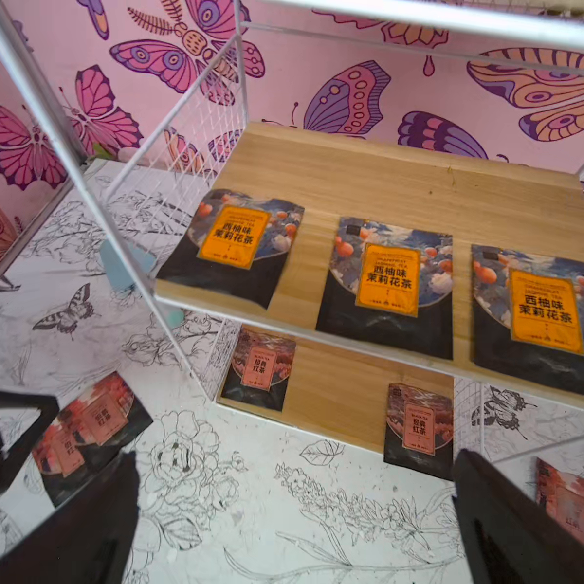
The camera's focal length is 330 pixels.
<question>Find the true width of the orange-label tea bag @ x=231, y=242. I need it in centimeters. Number only.</question>
<answer>3.8</answer>
<question>Tell me how far into the scene the orange-label tea bag @ x=231, y=242 sits, measured from the camera. I need it in centimeters. Number only.</question>
<answer>23.3</answer>
